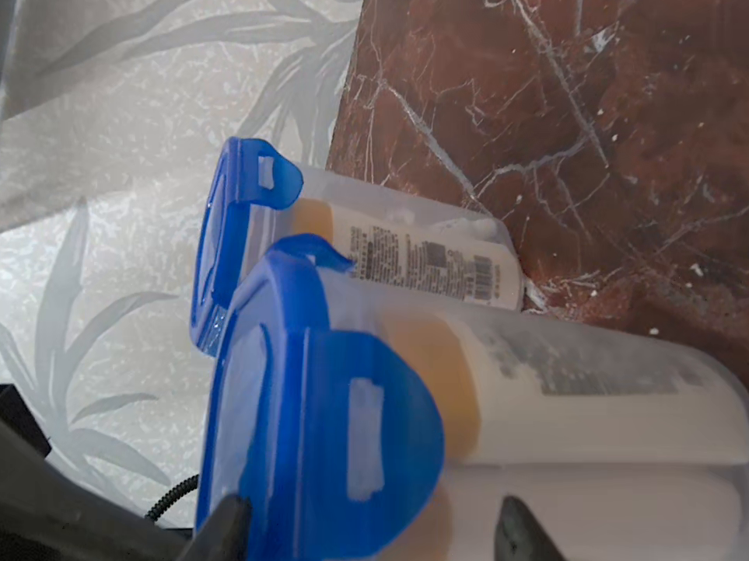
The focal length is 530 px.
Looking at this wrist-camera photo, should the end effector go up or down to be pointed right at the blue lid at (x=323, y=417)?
Up

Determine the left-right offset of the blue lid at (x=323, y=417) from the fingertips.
Left 8 mm

